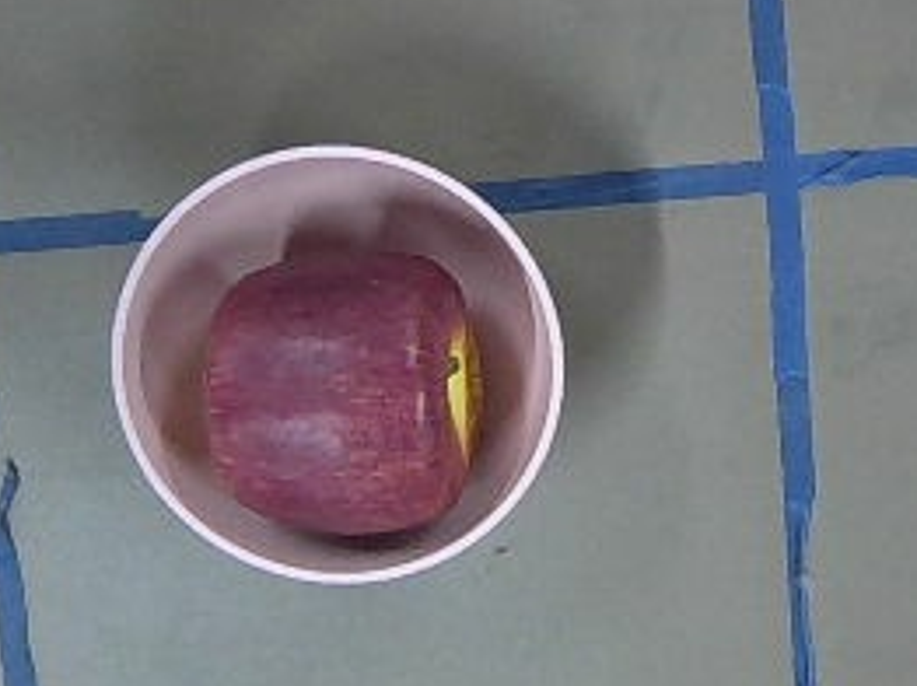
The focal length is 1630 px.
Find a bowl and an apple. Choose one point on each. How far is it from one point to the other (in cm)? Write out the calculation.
Bowl: at (330, 194), depth ~ 46.0 cm
Apple: at (341, 362), depth ~ 41.8 cm
Difference across the image ~ 4.5 cm
Depth difference = 46.0 - 41.8 = 4.2 cm
Total distance = sqrt(difference across the image**2 + depth difference**2) = sqrt(4.5**2 + 4.2**2) = 6.2 cm
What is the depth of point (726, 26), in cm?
47.2
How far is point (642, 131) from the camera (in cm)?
47.7
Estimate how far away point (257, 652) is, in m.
0.50
